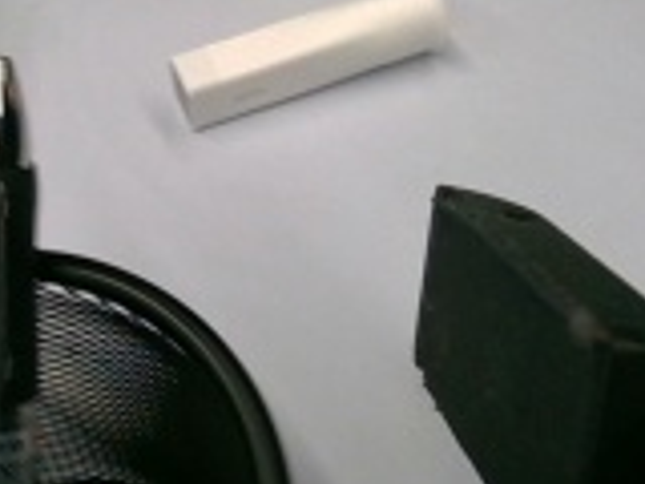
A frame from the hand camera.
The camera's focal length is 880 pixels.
Q1. Out of the spot at [300, 131] and the spot at [550, 256], which one is the farther away?
A1. spot at [300, 131]

Q2. i need the depth for the spot at [485, 276]
(Unit: millimetres) Digits only.
A2. 93

Q3. The spot at [489, 163] and the spot at [481, 6]: which of them is farther from the lens?
A3. spot at [481, 6]

Q4. Along the viewing direction, how far away is the spot at [389, 344] (millimetres)? Digits only.
A4. 243

